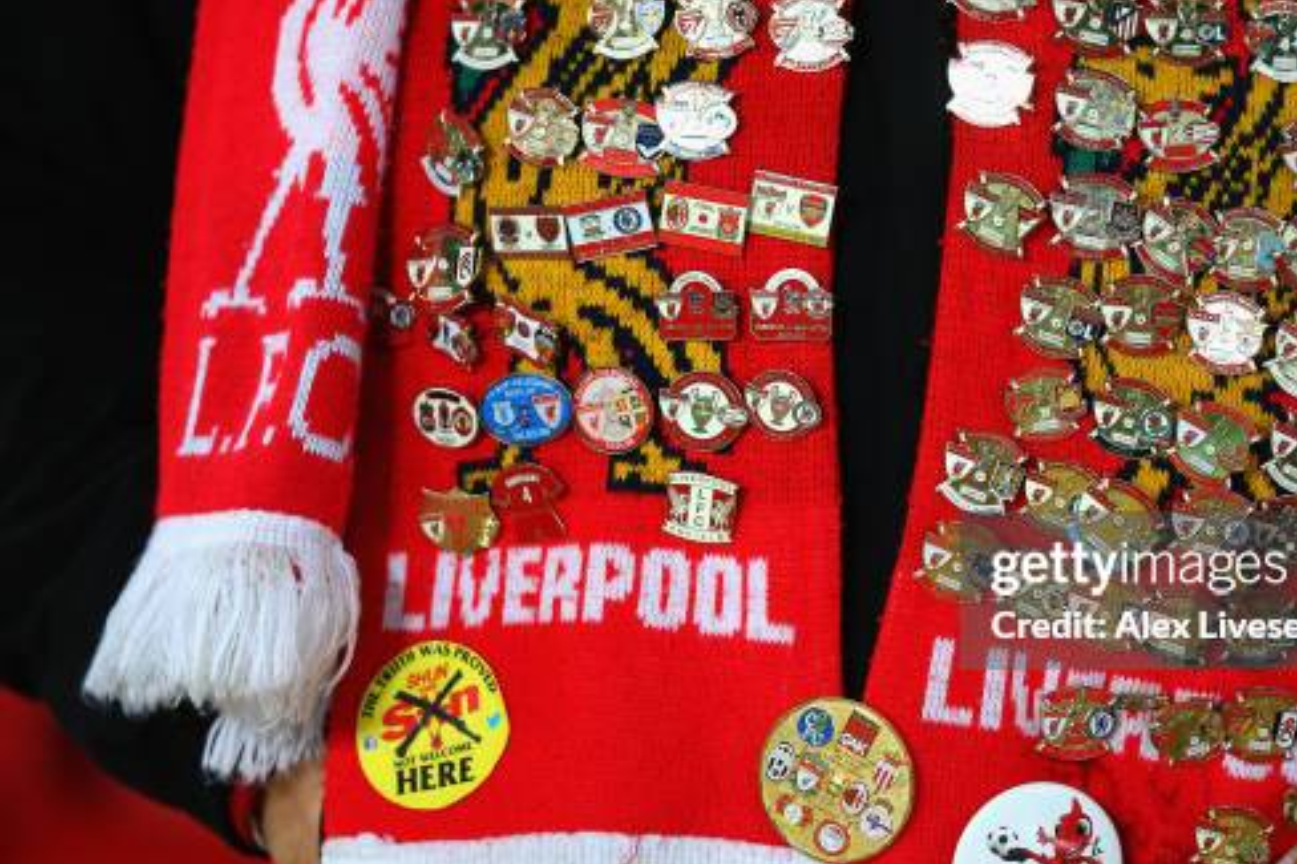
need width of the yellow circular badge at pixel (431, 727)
2 inches
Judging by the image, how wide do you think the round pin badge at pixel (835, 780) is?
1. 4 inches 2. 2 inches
2. 2 inches
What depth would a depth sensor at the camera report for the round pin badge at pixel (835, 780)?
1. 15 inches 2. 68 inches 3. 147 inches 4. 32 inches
4. 32 inches
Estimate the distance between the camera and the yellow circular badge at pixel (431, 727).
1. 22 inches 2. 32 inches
2. 32 inches
